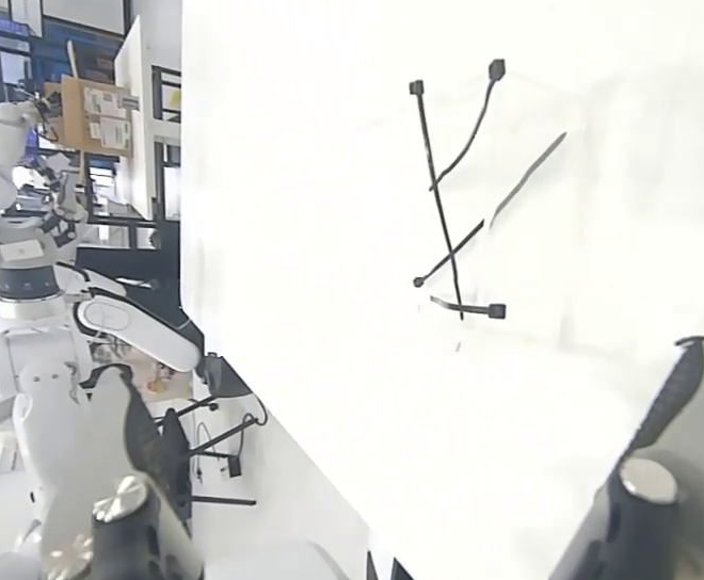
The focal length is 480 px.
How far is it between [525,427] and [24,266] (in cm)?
66.1

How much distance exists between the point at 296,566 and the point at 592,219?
1.733ft

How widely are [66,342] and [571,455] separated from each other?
0.69 metres

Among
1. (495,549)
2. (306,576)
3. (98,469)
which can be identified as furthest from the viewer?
(306,576)

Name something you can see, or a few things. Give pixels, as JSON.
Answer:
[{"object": "zip ties", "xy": [443, 218]}]

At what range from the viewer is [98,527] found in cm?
8.1

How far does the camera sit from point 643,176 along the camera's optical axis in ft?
0.47

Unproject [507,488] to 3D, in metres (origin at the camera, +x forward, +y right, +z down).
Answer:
(0.190, 0.067, 0.086)

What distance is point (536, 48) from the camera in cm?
18.6

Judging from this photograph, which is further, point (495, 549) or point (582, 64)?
point (495, 549)

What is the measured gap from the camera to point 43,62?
4.45 m

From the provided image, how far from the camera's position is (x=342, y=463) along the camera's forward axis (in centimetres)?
32.7

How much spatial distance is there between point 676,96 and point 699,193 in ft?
0.10

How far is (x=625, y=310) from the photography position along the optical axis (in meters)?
0.15

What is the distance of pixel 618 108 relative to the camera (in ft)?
0.50

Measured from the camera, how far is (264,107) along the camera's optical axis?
1.579ft

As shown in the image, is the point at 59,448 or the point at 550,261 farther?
the point at 59,448

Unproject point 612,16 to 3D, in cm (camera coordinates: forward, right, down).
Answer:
(15.6, 8.7, -9.0)
